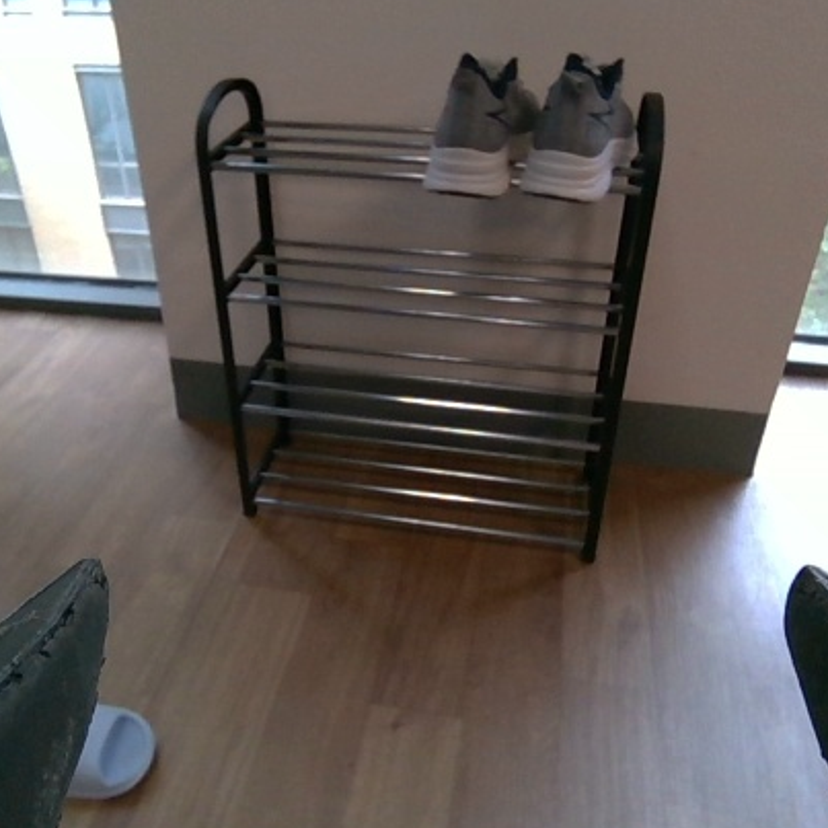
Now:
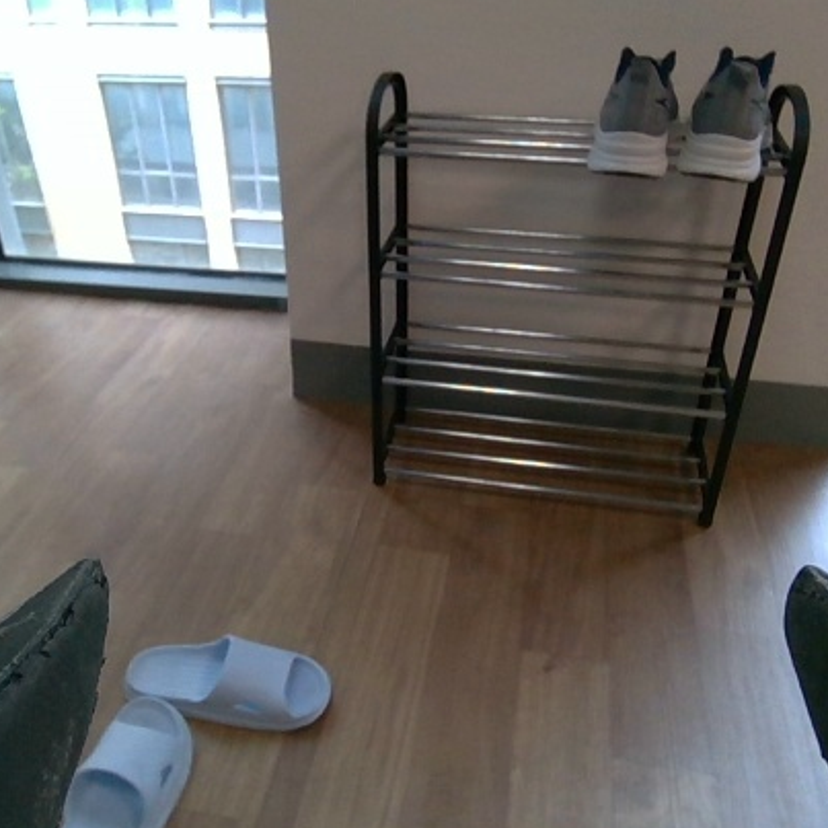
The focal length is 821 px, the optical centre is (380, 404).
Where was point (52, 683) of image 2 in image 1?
on the gripper
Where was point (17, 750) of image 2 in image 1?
on the gripper
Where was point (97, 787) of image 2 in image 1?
hidden
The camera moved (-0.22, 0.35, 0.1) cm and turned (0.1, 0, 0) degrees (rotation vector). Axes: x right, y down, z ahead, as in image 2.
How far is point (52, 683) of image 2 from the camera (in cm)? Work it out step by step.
Match in image 1: it moves with the camera, so can't triangulate
Estimated depth ~ 8.3 cm
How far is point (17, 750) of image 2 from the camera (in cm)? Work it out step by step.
Match in image 1: it moves with the camera, so can't triangulate
Estimated depth ~ 7.8 cm
